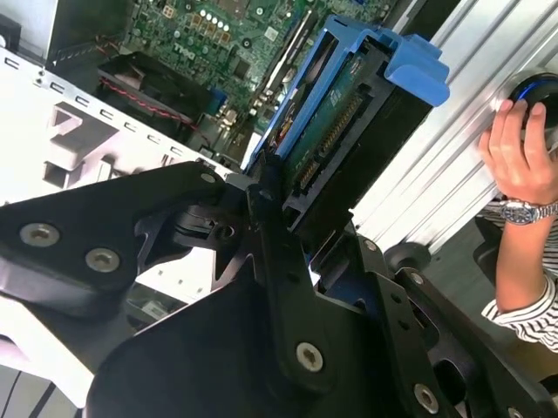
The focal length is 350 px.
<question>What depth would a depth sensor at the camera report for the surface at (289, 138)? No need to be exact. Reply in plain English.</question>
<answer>Roughly 15 cm from the viewpoint.</answer>
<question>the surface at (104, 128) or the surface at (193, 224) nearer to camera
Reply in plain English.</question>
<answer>The surface at (193, 224) is the nearer one.</answer>
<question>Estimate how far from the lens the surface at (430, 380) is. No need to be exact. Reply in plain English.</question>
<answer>Looks like 7 cm.</answer>
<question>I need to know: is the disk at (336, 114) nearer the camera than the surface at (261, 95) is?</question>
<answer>Yes.</answer>
